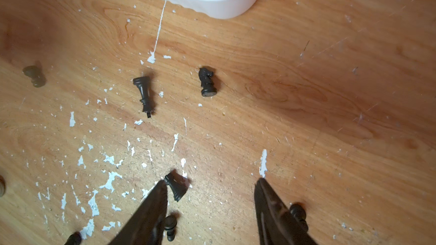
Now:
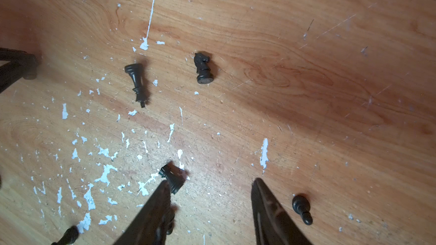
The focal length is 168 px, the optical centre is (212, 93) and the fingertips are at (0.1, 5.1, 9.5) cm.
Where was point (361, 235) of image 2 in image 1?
[354, 243]
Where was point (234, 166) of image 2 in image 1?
[234, 175]
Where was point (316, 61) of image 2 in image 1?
[311, 79]
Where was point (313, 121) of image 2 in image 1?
[308, 134]
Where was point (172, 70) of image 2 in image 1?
[177, 83]
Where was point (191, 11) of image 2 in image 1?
[196, 29]
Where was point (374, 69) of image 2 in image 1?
[364, 87]
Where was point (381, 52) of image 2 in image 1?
[370, 72]
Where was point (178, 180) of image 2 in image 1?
[181, 188]
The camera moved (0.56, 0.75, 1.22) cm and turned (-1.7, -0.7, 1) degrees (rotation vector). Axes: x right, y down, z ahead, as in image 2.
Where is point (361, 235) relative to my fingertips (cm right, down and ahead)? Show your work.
Match in image 1: (354, 243)
Lens distortion: small
Corrected for the turn = (354, 243) rotated by (1.7, 0.7, -1) degrees = (356, 233)
Disparity in x = 356 - 361 = -5 px, too small to triangulate
Estimated depth ≈ 15.3 cm
Right of the camera ≈ 13.7 cm
Down from the camera ≈ 12.2 cm
From the fingertips = (right, down, depth) - fingertips = (13.7, 12.2, 15.3) - (0.1, 5.1, 9.5) = (13.6, 7.1, 5.8) cm
Between the fingers? no
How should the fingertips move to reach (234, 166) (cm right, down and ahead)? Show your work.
Match in image 1: (234, 175)
Lens distortion: small
Corrected for the turn = (234, 175) rotated by (1.7, 0.7, -1) degrees = (237, 169)
Disparity in x = 237 - 234 = 3 px, too small to triangulate
Estimated depth ≈ 17.7 cm
Right of the camera ≈ 2.3 cm
Down from the camera ≈ 7.2 cm
From the fingertips = (right, down, depth) - fingertips = (2.3, 7.2, 17.7) - (0.1, 5.1, 9.5) = (2.2, 2.1, 8.2) cm
Between the fingers? no
